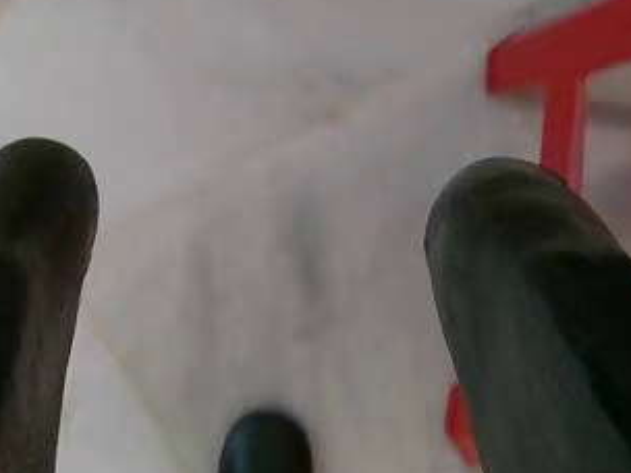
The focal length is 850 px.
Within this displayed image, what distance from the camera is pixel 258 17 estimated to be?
0.68 m

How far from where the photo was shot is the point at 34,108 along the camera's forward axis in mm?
643

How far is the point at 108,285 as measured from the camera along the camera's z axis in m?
0.64

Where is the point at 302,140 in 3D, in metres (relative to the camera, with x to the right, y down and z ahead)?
(-0.012, -0.077, 0.676)

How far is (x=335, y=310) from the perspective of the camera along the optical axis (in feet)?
2.19

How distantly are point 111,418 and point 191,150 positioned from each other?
0.22 meters

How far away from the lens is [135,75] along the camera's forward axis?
65.9 centimetres

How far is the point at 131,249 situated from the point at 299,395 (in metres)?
0.17

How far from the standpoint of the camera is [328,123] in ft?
2.24

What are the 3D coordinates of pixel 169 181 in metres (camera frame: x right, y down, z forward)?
(-0.117, -0.043, 0.655)

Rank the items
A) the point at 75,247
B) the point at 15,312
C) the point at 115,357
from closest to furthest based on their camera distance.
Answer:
the point at 15,312 < the point at 75,247 < the point at 115,357

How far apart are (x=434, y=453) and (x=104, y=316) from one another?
0.896ft

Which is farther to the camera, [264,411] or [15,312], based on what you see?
[264,411]

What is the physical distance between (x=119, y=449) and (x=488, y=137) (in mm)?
383

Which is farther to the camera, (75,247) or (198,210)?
(198,210)

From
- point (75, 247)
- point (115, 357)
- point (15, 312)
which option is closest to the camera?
point (15, 312)

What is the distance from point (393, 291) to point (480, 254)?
1.923 feet

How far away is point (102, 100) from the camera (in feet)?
2.14

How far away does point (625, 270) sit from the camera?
79mm

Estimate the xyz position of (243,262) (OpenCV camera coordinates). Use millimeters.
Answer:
(-57, 21, 658)

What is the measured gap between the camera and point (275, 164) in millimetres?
670

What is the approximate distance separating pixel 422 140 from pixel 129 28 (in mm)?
256

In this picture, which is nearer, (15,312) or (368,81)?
(15,312)
